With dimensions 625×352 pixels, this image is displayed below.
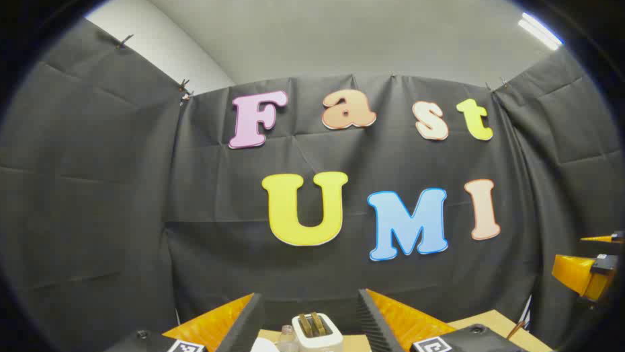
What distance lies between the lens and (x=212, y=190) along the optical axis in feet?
3.051

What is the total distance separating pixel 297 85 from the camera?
3.607ft

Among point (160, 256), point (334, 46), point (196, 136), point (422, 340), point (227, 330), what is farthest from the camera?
point (334, 46)

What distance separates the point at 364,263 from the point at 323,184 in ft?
1.365

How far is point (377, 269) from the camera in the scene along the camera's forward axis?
2.534 feet

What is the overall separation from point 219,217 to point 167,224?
30.4 cm

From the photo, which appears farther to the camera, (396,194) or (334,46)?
(334,46)

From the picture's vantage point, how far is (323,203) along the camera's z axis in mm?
879

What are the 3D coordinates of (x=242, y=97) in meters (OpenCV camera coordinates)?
(-0.384, -0.511, 1.093)

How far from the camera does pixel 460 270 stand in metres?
0.688

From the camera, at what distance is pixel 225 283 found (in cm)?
79.4

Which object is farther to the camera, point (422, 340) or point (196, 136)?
point (196, 136)

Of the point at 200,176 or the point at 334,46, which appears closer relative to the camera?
the point at 200,176

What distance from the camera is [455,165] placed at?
2.787 feet

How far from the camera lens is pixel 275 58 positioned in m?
2.362

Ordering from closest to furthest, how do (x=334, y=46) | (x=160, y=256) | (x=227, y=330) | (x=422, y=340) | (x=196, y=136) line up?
(x=422, y=340)
(x=227, y=330)
(x=160, y=256)
(x=196, y=136)
(x=334, y=46)

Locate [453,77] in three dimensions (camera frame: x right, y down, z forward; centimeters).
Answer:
(182.2, -151.0, 206.3)

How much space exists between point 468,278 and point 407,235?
40.3 centimetres

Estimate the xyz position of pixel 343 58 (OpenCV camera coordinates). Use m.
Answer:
(0.383, -1.648, 2.246)

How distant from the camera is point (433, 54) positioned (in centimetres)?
185.7

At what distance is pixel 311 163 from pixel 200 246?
673 mm

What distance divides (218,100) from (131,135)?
56.1 cm

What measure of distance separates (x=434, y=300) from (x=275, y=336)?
29.67 inches
